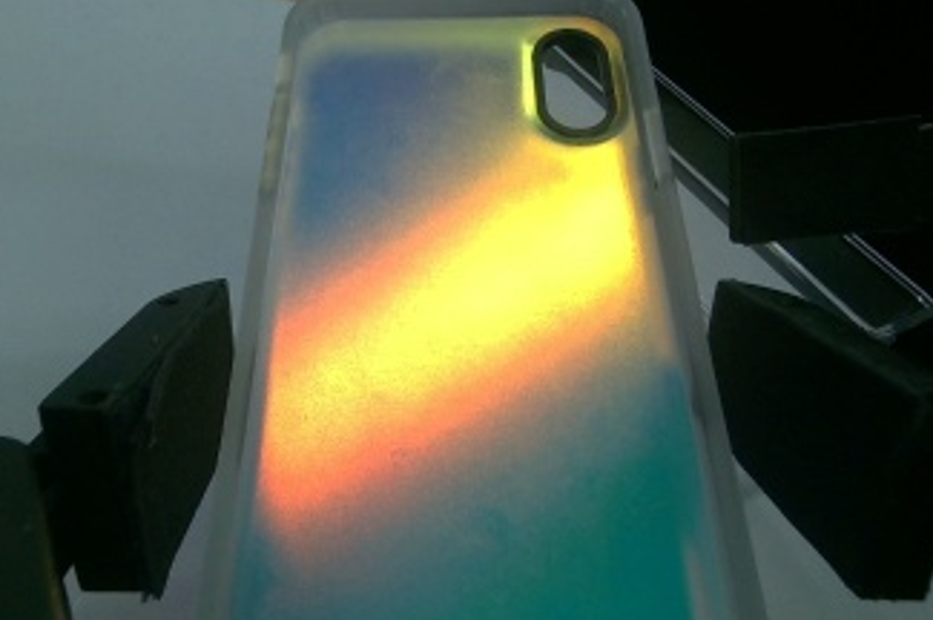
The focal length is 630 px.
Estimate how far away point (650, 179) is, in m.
0.099
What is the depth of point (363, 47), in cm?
12.1
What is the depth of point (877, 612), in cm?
22.2
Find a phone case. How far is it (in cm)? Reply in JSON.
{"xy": [475, 495], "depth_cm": 7.8}
